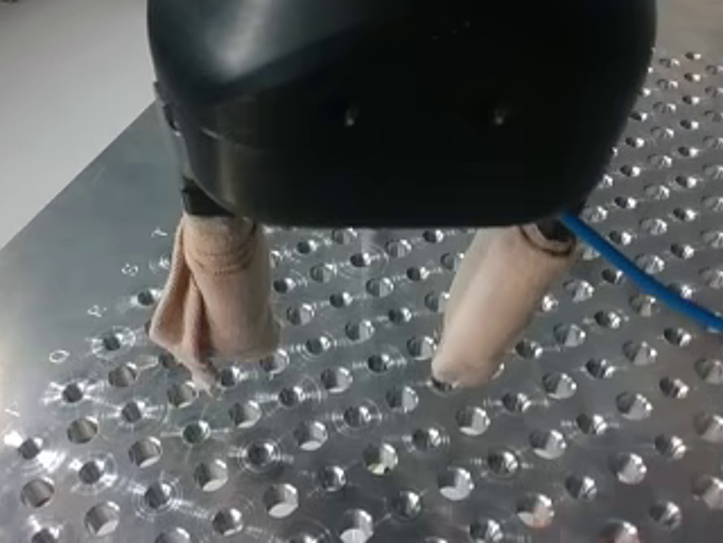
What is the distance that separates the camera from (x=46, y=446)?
0.601 ft

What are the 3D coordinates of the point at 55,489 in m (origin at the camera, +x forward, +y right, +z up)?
(0.174, -0.080, -0.057)

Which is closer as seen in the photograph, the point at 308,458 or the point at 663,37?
the point at 308,458

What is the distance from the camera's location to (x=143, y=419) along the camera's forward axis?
0.189m

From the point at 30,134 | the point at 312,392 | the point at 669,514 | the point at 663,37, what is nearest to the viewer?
the point at 669,514

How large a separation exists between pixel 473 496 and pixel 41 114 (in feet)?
0.817

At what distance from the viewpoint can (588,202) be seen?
0.255 meters

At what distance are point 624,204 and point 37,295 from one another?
0.210 metres

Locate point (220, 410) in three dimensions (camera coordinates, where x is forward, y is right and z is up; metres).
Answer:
(0.192, -0.040, -0.040)

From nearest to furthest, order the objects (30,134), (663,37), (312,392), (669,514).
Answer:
(669,514) < (312,392) < (30,134) < (663,37)

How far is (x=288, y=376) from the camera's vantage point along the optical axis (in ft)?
0.658

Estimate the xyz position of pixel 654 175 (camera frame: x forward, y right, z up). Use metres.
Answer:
(0.268, 0.110, 0.036)

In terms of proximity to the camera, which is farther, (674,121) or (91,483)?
(674,121)

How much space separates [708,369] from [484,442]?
71 mm

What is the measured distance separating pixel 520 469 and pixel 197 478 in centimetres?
8.4

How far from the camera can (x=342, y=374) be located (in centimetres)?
20.1

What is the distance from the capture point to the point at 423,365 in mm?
204

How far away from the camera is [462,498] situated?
0.174 metres

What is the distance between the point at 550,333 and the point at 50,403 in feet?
0.491

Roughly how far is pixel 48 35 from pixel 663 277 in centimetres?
31.7

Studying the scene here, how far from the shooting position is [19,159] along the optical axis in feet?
0.916

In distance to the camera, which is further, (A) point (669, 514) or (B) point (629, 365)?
(B) point (629, 365)

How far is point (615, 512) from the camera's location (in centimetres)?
17.2
